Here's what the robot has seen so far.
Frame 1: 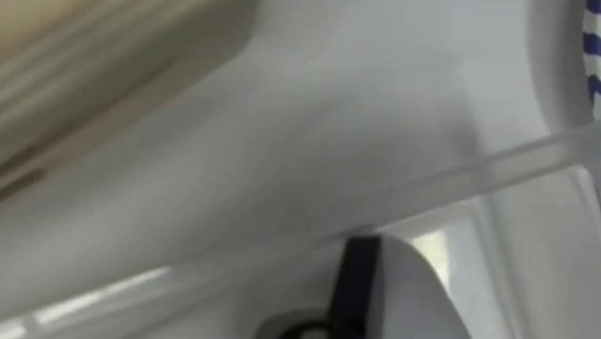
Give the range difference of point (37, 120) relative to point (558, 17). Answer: about -14.3 cm
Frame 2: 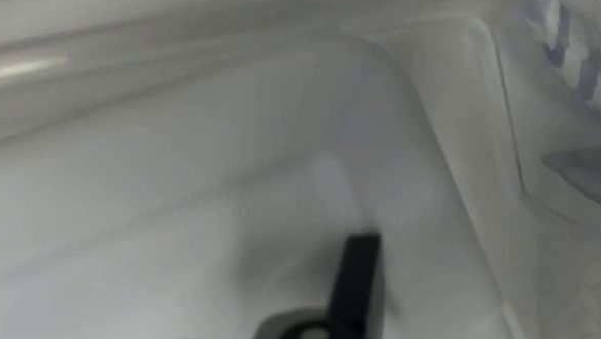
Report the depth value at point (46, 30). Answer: about 24.6 cm
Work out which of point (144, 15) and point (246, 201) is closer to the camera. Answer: point (246, 201)
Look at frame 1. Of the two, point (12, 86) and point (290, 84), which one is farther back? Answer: point (290, 84)
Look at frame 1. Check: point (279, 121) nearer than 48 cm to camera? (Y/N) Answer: Y
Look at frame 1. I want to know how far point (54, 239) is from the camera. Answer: about 26.1 cm
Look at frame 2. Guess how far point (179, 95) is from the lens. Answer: about 15.4 cm
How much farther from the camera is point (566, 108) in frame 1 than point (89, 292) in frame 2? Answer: 11.8 cm
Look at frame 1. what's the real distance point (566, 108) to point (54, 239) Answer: about 18.3 cm
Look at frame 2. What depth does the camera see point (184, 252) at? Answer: about 15.7 cm
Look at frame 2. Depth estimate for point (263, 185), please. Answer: about 15.9 cm
